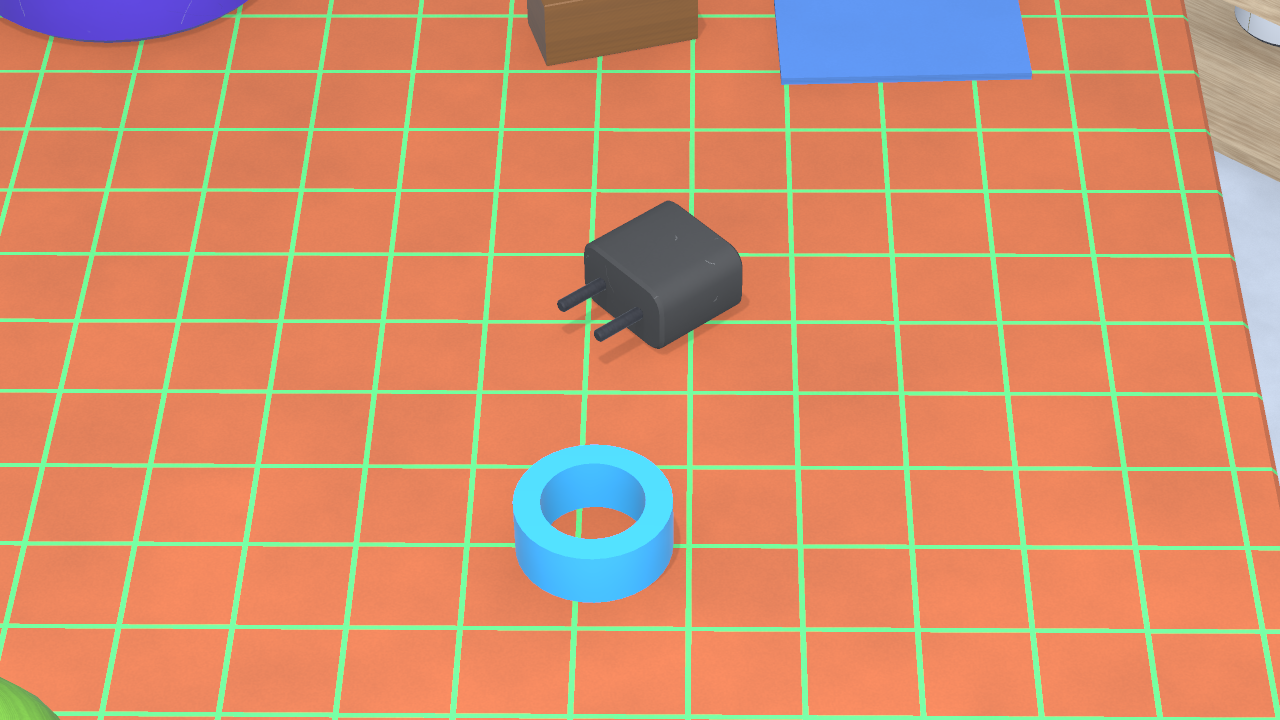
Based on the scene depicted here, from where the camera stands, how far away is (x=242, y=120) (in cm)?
106.6

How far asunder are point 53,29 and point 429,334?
0.717 ft

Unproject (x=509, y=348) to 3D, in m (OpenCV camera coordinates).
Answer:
(-0.043, -0.004, 0.976)

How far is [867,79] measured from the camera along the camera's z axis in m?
1.077

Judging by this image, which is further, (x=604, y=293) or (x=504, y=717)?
(x=604, y=293)

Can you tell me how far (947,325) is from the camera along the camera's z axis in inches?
38.63

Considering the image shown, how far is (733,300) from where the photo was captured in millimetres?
981

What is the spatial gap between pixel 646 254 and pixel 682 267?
0.044 feet

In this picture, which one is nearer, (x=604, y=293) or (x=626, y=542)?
(x=626, y=542)

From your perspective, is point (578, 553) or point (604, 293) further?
point (604, 293)

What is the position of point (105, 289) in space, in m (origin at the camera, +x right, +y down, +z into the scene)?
(-0.180, -0.024, 1.000)

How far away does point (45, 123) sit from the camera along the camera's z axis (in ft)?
3.499

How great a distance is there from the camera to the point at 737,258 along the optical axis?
38.28 inches

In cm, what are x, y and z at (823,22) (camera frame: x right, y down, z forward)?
(6.8, -12.5, 110.0)

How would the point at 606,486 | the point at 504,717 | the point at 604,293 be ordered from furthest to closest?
1. the point at 604,293
2. the point at 606,486
3. the point at 504,717

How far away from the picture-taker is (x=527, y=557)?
89.4cm

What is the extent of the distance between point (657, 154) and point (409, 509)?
0.191m

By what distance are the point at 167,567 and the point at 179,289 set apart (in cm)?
12.9

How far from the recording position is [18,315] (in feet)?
3.251

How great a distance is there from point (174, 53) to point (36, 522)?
24.1cm

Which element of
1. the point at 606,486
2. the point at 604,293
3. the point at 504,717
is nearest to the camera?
the point at 504,717

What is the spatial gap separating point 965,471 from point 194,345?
0.256 meters

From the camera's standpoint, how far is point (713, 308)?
0.976 m
